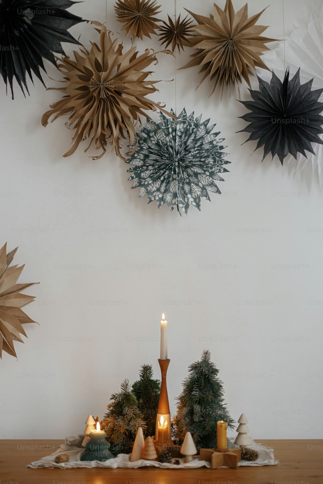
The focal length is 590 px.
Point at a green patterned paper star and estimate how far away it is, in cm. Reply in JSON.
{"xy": [177, 161], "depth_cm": 218.0}
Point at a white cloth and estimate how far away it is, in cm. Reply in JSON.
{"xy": [126, 458], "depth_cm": 190.0}
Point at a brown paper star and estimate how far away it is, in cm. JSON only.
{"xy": [104, 93], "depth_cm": 209.1}
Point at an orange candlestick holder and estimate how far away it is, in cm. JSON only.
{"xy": [163, 403], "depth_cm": 194.7}
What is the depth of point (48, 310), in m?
2.203
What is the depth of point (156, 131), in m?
2.196
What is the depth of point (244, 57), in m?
2.177
